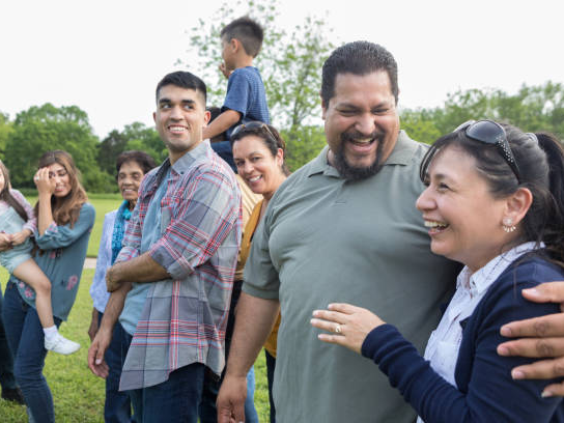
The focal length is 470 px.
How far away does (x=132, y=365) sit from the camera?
2.60m

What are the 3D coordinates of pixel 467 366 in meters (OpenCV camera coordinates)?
(0.59, 0.49, 1.49)

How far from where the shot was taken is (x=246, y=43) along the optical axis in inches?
198

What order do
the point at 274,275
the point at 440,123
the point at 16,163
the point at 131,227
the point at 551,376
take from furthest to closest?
the point at 16,163 > the point at 440,123 > the point at 131,227 > the point at 274,275 > the point at 551,376

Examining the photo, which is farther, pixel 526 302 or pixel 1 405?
pixel 1 405

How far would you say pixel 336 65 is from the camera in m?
2.11

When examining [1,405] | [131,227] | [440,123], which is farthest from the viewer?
[440,123]

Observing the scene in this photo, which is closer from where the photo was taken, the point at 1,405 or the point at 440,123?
the point at 1,405

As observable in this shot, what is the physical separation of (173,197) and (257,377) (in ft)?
12.3

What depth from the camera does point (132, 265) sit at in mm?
2760

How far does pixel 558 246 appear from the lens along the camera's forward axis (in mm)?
1540

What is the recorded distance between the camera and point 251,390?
408cm

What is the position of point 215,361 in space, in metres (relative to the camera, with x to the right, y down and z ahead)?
(-0.39, 0.88, 2.73)

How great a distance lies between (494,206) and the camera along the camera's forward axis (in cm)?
155

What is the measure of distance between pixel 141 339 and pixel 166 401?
374 millimetres

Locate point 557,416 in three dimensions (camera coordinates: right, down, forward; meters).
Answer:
(0.82, 0.61, 1.41)

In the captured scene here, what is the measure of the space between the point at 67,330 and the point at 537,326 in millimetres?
7486

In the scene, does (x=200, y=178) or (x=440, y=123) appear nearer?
(x=200, y=178)

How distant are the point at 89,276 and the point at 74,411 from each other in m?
8.26

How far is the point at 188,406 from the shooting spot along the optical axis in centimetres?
264

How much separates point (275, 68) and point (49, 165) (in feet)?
55.1

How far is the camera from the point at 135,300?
2861mm

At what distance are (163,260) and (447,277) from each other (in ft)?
5.01
